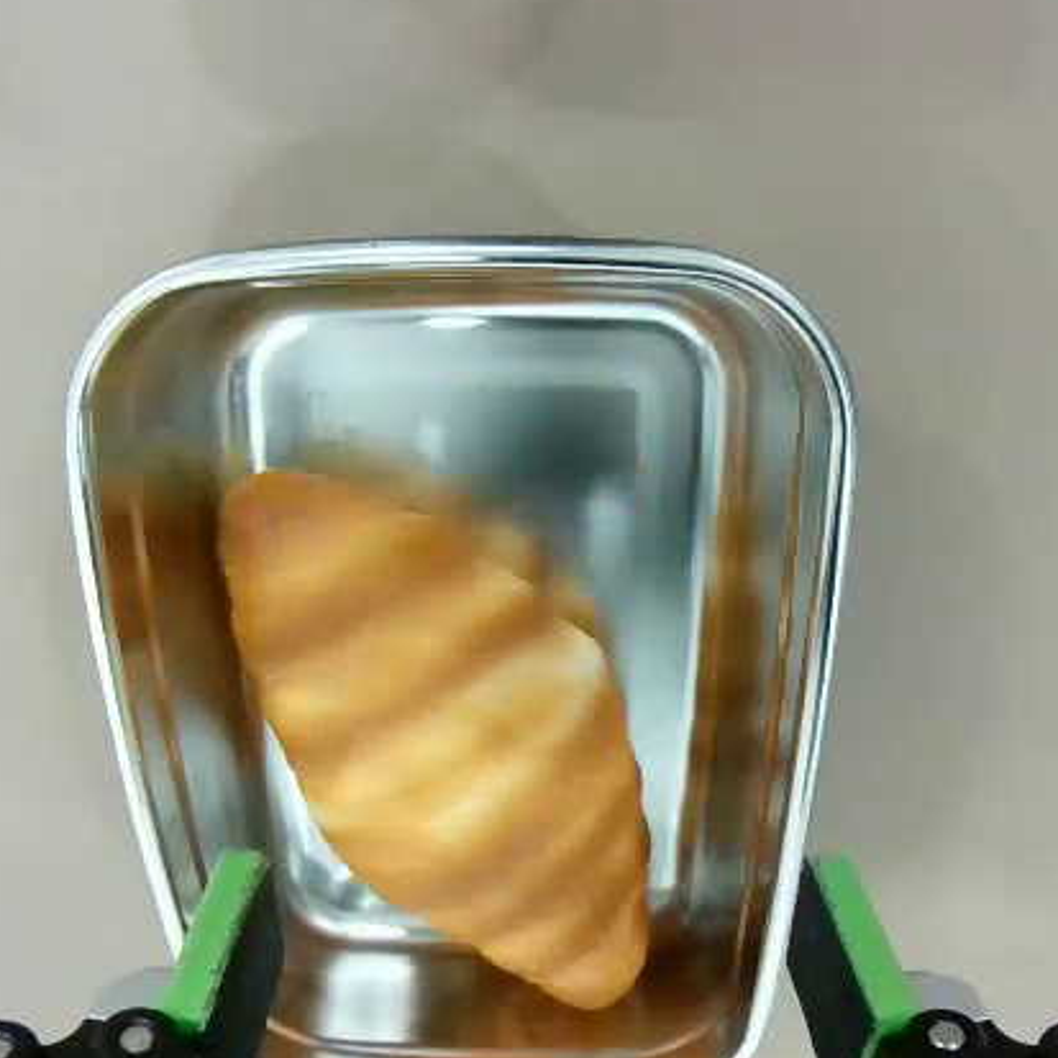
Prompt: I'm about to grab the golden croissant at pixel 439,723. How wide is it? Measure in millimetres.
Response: That'd be about 69 millimetres.

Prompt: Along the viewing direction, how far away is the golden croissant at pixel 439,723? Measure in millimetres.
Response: Maybe 176 millimetres.

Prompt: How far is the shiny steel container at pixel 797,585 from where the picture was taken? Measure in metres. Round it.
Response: Approximately 0.16 metres.

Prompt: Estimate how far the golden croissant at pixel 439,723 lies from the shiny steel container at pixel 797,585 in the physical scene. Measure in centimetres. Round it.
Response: About 7 centimetres, straight-line.

